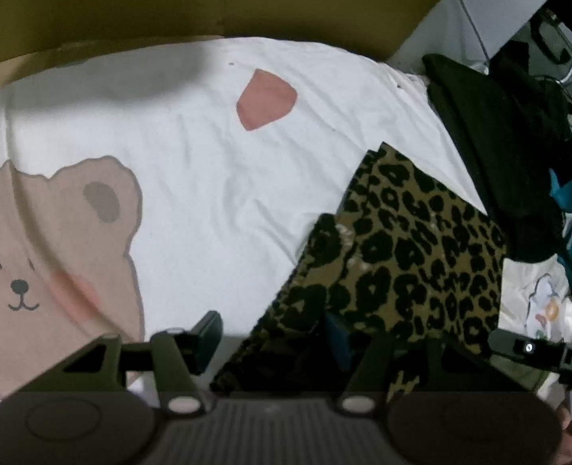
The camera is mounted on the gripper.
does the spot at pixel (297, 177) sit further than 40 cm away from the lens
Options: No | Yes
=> No
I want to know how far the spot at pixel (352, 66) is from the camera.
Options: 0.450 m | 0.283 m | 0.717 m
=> 0.283 m
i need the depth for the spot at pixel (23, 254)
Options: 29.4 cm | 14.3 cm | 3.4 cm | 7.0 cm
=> 14.3 cm
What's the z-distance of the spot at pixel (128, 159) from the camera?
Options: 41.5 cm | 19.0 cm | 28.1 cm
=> 19.0 cm
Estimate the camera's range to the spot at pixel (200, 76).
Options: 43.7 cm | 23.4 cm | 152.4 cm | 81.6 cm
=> 23.4 cm
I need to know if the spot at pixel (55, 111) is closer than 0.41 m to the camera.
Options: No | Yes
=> Yes
